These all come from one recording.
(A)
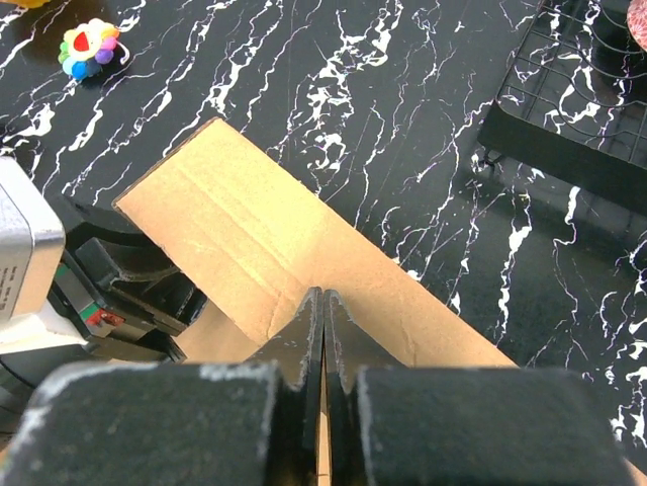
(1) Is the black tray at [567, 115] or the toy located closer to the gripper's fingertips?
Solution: black tray
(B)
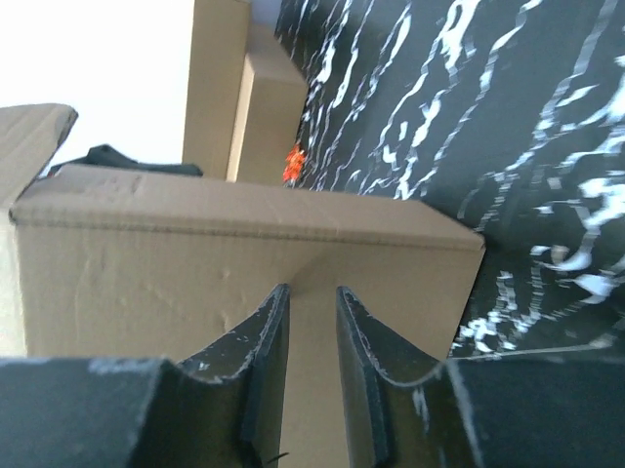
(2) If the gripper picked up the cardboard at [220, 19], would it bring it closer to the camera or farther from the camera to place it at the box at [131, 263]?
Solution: closer
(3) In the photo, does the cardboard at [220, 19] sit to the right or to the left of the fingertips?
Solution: left
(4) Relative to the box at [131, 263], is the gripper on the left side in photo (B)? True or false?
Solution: False.
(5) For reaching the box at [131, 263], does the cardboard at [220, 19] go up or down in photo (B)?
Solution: down
